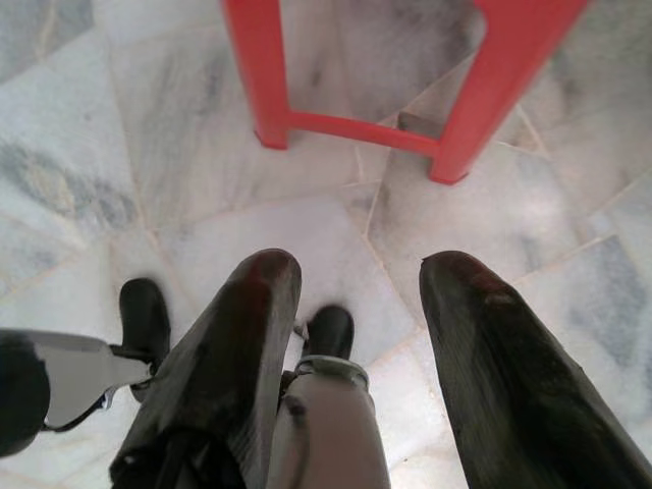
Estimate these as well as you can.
Question: How far into the scene is the surface at x=104, y=435, counting from the camera, in millimetres?
Answer: 651

Question: Could you tell me how far apart the surface at x=618, y=290 and the surface at x=133, y=44 really are, in millimetres?
Answer: 860

Question: how far away is the surface at x=452, y=274 from the surface at x=284, y=212
Report lengths in millimetres.
Answer: 566

Question: I'd like to know the distance between the surface at x=102, y=372 and the surface at x=104, y=435. Report lengths in millimetres.
Answer: 300

Question: How far away from the viewer does the surface at x=138, y=134 sit, in millimetres?
Answer: 661

